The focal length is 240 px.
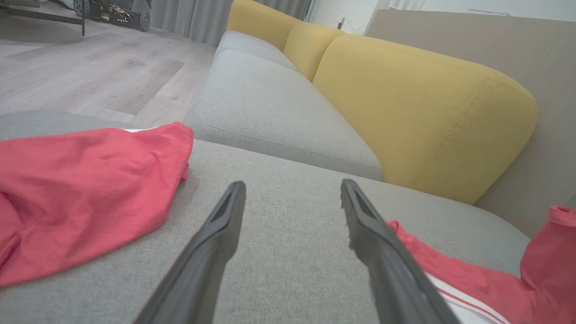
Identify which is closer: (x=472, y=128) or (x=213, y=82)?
(x=472, y=128)

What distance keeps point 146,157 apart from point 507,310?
1.389 ft

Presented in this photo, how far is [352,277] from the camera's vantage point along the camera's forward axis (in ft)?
0.798

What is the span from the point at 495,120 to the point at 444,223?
1.202 ft

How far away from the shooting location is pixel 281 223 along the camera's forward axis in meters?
0.277

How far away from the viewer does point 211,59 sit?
258.6 cm

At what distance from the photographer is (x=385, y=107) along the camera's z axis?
831 millimetres

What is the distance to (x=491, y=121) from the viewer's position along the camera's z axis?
23.09 inches

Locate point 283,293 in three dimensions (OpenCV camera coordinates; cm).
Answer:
(-0.4, 11.4, 20.6)

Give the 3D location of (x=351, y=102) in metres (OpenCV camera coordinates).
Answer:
(0.277, -0.258, 1.053)

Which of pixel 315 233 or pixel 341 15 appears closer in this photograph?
pixel 315 233

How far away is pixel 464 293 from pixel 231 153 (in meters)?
0.351

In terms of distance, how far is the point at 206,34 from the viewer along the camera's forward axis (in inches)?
128.92

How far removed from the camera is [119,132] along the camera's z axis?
10.99 inches

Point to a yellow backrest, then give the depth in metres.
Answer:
(409, 107), 0.723 metres

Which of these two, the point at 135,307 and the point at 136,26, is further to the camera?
the point at 136,26

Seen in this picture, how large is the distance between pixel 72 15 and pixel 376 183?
10.299 ft

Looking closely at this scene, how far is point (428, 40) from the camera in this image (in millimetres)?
1153
